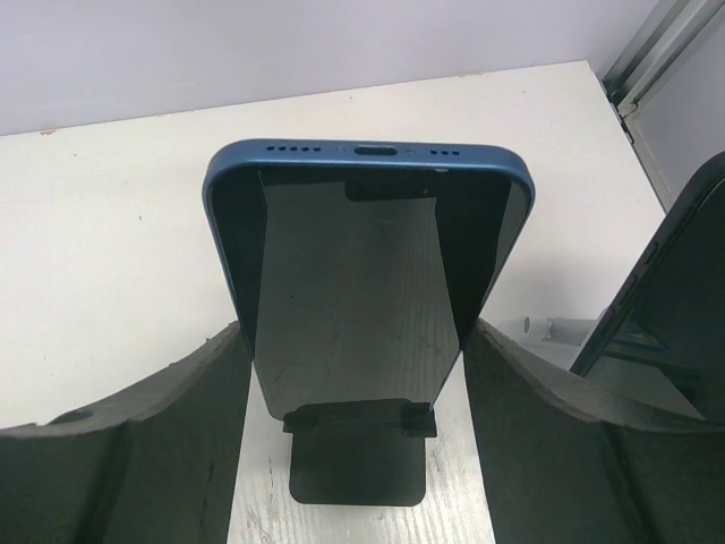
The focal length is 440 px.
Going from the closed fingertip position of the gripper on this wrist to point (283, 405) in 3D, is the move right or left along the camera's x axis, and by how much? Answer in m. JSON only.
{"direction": "left", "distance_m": 0.032}

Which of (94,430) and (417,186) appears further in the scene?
(417,186)

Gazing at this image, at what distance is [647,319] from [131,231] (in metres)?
0.275

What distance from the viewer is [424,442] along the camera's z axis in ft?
0.768

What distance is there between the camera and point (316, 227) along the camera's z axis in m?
0.100

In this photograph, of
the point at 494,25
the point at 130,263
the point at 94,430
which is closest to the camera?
the point at 94,430

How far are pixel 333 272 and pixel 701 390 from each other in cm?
14.2

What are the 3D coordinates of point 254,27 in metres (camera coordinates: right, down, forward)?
(-0.066, -0.151, 0.264)

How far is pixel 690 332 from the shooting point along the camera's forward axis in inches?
5.57

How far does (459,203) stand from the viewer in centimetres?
9.5

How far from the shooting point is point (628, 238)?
0.952ft

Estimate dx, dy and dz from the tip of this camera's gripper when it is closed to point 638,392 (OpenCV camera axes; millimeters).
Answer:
(104, 25, 15)

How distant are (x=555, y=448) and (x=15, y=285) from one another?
0.302 m

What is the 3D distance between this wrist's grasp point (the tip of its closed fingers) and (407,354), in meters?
0.018

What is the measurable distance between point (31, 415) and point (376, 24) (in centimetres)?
30.3

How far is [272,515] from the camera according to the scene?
222 mm

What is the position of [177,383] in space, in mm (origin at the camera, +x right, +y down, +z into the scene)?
(-40, 23, 94)

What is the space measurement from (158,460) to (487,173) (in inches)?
3.24

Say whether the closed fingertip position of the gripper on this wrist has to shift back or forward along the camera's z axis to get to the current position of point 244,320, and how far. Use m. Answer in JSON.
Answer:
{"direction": "back", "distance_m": 0.020}

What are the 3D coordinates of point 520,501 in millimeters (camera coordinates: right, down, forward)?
(35, 49, 97)

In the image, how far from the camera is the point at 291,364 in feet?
0.504

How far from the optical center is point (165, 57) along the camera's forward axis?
270 millimetres

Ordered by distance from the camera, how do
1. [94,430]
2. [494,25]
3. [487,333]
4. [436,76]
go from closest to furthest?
[94,430], [487,333], [494,25], [436,76]

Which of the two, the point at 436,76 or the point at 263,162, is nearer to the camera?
the point at 263,162

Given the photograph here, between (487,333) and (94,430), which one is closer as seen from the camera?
(94,430)

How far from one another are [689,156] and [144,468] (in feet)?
1.342

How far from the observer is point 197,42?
265mm
